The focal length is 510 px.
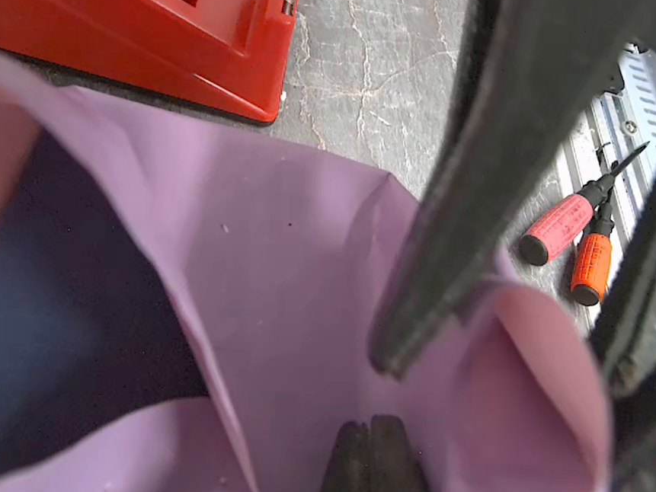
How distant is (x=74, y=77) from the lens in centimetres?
25.3

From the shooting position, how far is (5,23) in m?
0.226

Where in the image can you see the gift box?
(54, 301)

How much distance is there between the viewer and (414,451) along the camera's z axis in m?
0.093

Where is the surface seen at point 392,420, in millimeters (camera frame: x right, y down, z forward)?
(12, 28, 97)

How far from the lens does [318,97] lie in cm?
29.4

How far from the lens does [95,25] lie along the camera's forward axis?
0.728ft

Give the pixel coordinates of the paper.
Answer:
(275, 241)

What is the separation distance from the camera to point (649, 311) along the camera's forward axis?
7.3 centimetres

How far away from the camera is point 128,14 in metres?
0.217

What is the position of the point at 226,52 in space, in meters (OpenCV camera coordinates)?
(-0.046, -0.085, 0.233)

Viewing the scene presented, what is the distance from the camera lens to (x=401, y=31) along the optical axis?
13.23 inches
